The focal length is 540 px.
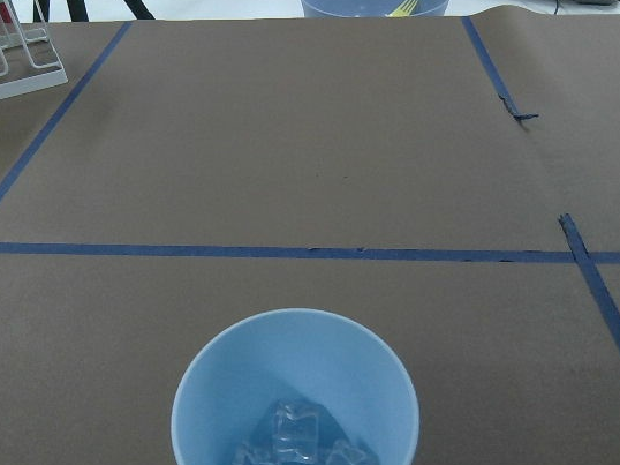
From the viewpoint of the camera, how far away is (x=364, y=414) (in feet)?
0.692

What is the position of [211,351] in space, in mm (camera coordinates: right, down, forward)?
(-34, 41, 185)

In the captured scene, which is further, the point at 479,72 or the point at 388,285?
the point at 479,72

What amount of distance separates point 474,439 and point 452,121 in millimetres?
284

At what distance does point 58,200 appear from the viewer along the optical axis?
1.268 ft

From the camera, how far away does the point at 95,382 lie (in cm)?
27.3

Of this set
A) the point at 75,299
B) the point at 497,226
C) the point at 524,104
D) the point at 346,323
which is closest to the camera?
the point at 346,323

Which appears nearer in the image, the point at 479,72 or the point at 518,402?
the point at 518,402

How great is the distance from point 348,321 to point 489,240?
189mm

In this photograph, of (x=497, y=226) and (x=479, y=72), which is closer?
(x=497, y=226)

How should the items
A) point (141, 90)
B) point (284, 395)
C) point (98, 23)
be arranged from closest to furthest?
point (284, 395) → point (141, 90) → point (98, 23)

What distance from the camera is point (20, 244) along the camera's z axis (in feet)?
1.154

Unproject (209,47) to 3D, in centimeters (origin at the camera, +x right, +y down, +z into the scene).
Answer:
(-11.0, -20.1, 58.1)

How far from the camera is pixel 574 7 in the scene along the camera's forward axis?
91.7 centimetres

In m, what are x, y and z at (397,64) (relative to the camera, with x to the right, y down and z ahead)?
(0.087, -0.169, 0.542)

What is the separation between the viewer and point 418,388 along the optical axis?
0.270 meters

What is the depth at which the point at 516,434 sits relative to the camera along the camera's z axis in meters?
0.251

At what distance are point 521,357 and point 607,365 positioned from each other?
42mm

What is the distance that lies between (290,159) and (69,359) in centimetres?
21.7

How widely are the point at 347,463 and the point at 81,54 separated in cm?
53.6

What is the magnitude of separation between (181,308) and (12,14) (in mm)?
381

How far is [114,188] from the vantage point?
0.396 m

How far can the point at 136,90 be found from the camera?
0.512 metres
